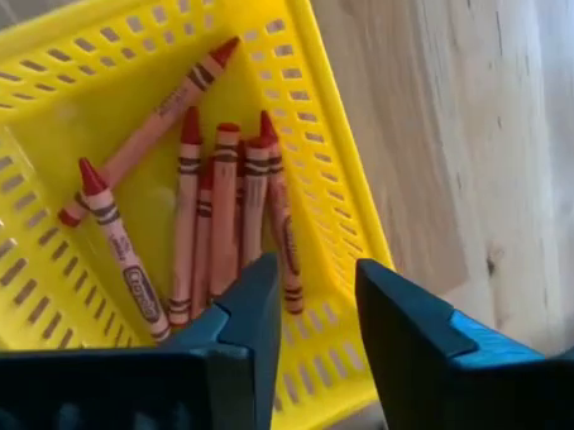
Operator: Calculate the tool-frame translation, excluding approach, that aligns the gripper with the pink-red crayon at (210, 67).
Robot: Left: 40 mm / up: 50 mm
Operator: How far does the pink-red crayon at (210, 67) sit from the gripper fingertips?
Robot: Around 88 mm
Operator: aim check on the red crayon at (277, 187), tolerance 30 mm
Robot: Yes
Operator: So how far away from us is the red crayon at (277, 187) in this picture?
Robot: Around 166 mm
